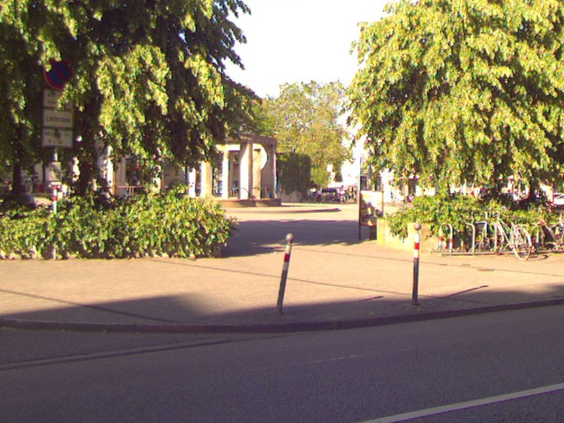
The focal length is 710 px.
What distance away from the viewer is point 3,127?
1393 cm

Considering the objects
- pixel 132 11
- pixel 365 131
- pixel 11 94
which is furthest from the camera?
pixel 365 131

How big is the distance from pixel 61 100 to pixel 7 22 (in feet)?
5.61

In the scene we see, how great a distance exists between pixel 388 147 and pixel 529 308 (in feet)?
24.1

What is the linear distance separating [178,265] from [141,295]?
290cm

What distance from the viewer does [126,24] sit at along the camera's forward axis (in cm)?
1329

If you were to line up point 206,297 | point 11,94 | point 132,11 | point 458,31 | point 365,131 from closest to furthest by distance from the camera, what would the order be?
point 206,297
point 11,94
point 132,11
point 458,31
point 365,131

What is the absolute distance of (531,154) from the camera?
16.1 m

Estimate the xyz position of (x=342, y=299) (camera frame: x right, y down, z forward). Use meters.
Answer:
(0.84, 1.15, 9.73)

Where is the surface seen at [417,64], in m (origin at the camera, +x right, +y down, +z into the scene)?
(3.15, -3.29, 16.30)

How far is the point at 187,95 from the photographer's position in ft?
49.5

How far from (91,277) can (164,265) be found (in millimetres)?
1791

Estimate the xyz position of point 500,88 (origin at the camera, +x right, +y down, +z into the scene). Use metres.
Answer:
(5.03, -2.71, 15.96)

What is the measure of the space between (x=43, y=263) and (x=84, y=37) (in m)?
4.07

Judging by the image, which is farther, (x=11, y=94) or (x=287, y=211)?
(x=287, y=211)

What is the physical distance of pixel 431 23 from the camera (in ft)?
49.6

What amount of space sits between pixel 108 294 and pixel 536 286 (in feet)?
20.7

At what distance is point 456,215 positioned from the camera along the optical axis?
1577cm

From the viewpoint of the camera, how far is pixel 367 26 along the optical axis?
17.5m

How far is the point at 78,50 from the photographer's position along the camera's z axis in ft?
43.7

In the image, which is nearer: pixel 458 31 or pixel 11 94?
pixel 11 94

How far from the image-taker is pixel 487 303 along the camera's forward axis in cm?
970
